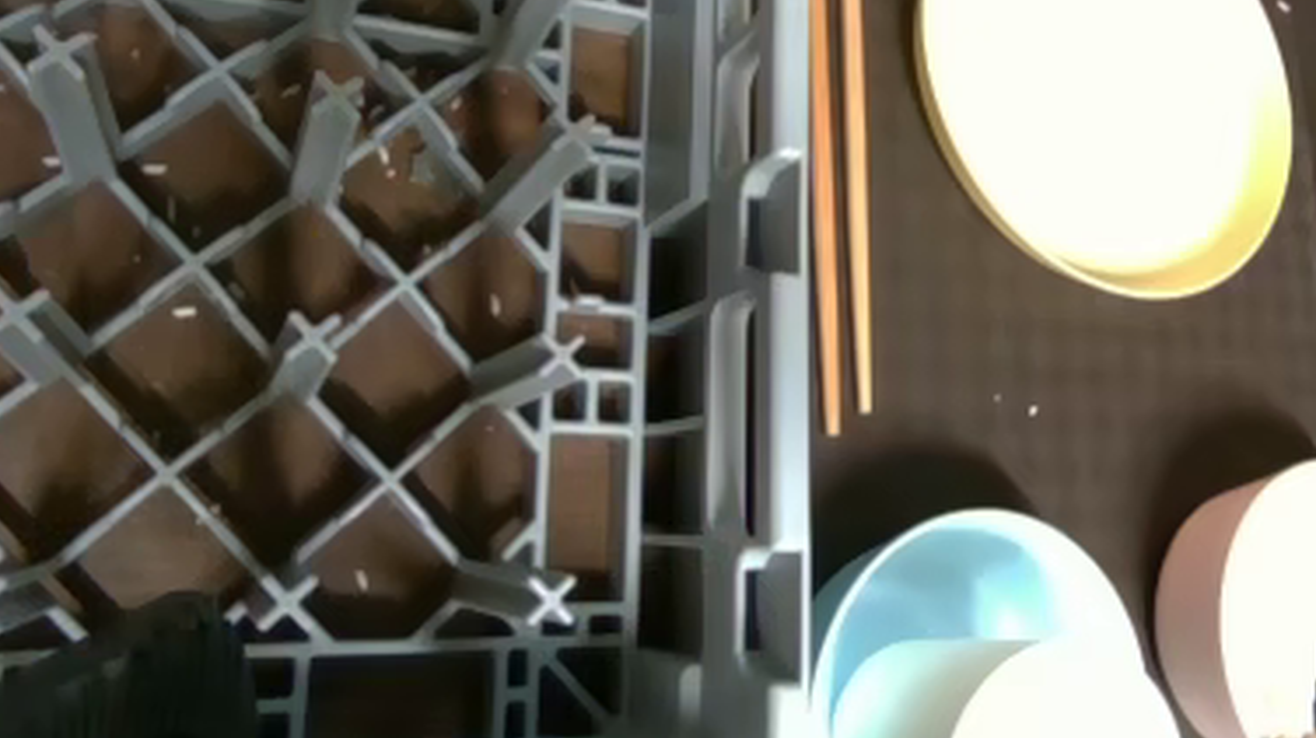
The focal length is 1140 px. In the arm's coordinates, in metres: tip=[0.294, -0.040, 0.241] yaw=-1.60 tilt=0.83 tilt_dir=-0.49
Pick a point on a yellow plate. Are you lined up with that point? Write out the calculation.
Yellow plate: pixel (1097, 57)
Going straight down, the gripper lands at: (367, 589)
Offset right in the picture: about 0.263 m
Offset up in the picture: about 0.208 m
Picture right, in the arm's axes = (cos(yaw), sin(yaw)) = (cos(-1.60), sin(-1.60)) = (-0.029, -1.000)
Picture up, in the arm's axes = (-sin(yaw), cos(yaw)) = (1.000, -0.029)
Move = offset right * picture right + offset up * picture up = 0.263 * (-0.029, -1.000) + 0.208 * (1.000, -0.029) = (0.200, -0.269) m
Target = tip + move = (0.294, -0.040) + (0.200, -0.269) = (0.494, -0.309) m
Distance to move = sqrt(0.200^2 + (-0.269)^2) = 0.335 m
Lined up (within 0.02 m)? 0.335 >= 0.02, so no
